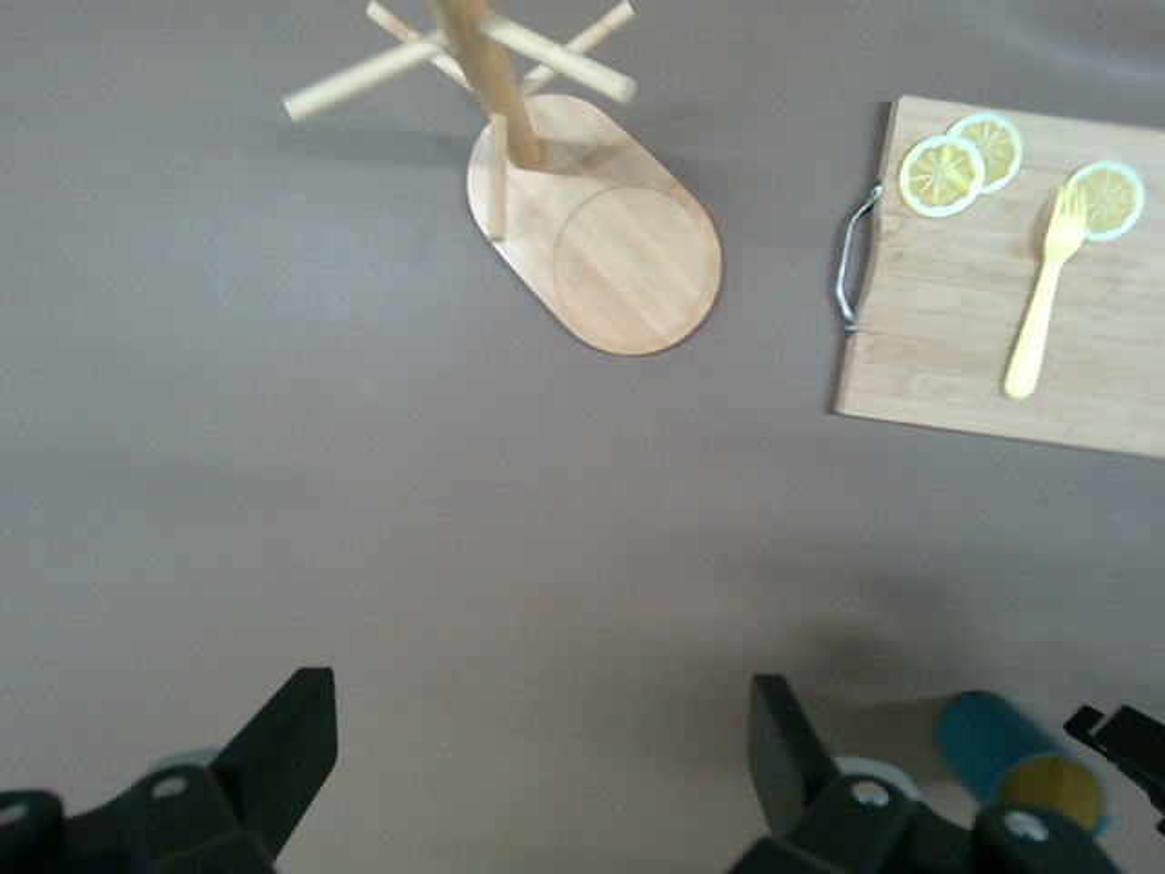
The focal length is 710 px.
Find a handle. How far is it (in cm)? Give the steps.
Location: (1025, 365)
Opposite edges: (1015, 397), (1056, 263)
Size in pixels = √((1056 − 1015)² + (397 − 263)²) = 140 px
Physical size ≈ 10.4 cm
Depth = focal length × physical size / size in pixels = 710 × 10.4 / 140 = 52.7 cm
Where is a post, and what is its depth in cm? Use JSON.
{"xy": [483, 59], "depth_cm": 33.2}
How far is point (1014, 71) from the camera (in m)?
0.528
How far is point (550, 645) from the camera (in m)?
0.597
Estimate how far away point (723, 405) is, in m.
0.566
